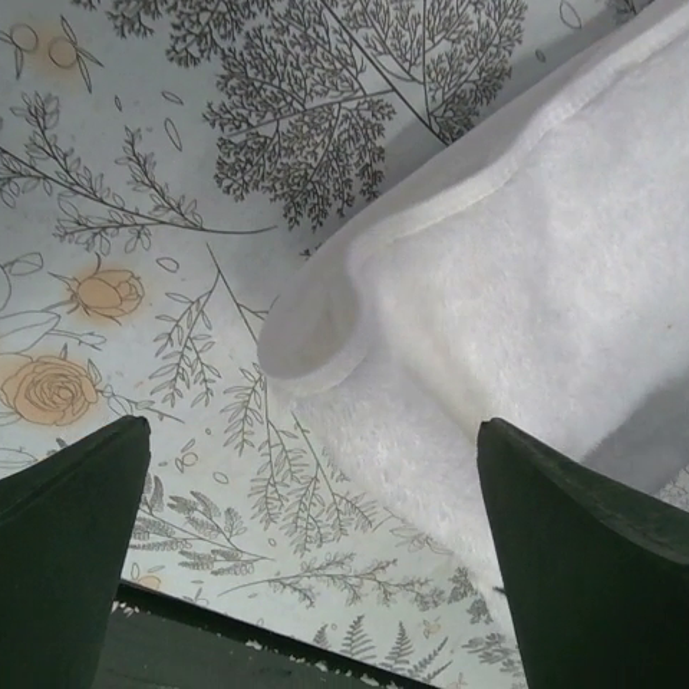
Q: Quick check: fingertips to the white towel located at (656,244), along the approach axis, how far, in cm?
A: about 8.4 centimetres
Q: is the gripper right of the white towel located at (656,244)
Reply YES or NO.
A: NO
